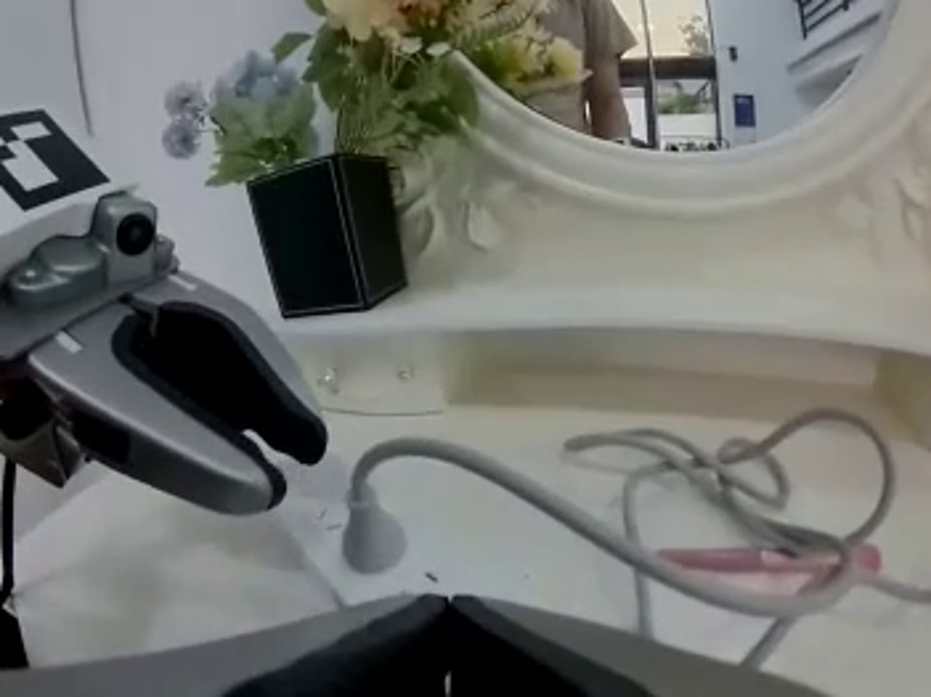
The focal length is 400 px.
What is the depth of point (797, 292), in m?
0.250
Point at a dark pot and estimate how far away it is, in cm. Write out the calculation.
Position in the image: (322, 213)
Opposite edges: (313, 159), (351, 311)
Size in pixels = √((351 − 313)² + (311 − 159)²) = 157 px
True size ≈ 12.1 cm
Distance from the camera = focal length × true size / size in pixels = 400 × 12.1 / 157 = 30.8 cm
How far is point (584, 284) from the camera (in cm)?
33.1
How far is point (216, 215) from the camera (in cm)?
43.1
